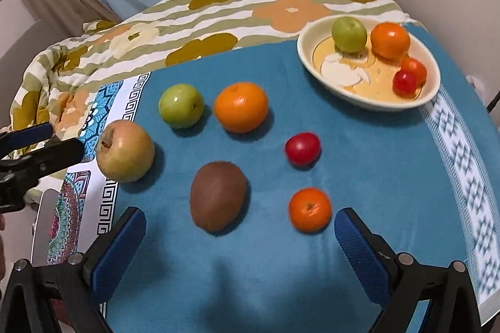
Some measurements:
Is the big orange at pixel (x=240, y=108) too wide relative to a 8 centimetres gripper opening? (yes/no)
=> No.
In camera-relative terms, what left/right, up/down and forward/back movement carries the big orange at pixel (x=240, y=108) to the position of the green apple at pixel (x=181, y=105)?
=> 6.5 centimetres to the left, 0.8 centimetres up, 2.2 centimetres forward.
To get to the bowl at pixel (x=316, y=32), must the big orange at pixel (x=240, y=108) move right or left in the picture?
=> Right.
Determine whether the bowl at pixel (x=316, y=32) is down or up from the green apple in the image.
=> Up.
